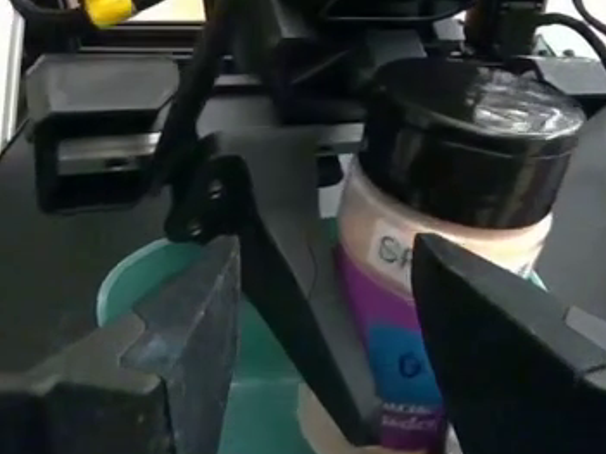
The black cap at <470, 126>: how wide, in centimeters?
4.1 centimeters.

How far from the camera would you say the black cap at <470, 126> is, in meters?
0.107 meters.

